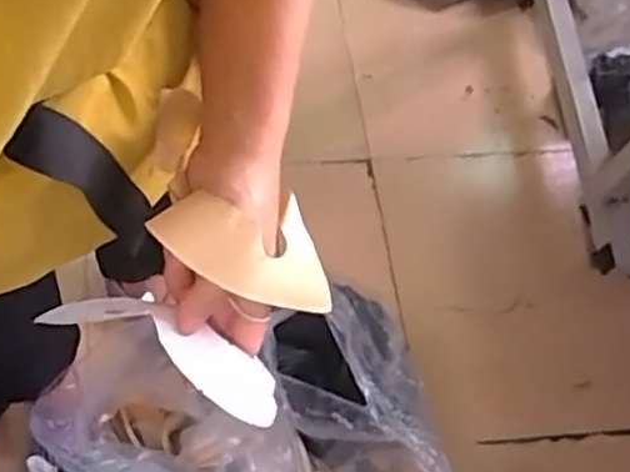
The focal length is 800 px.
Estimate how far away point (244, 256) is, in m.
0.409
